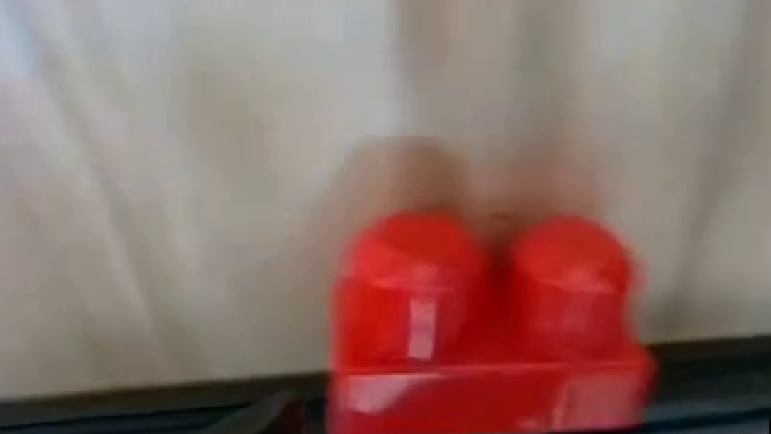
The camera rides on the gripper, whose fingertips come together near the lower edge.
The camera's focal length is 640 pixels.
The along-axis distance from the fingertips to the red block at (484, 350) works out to 1.8 cm.
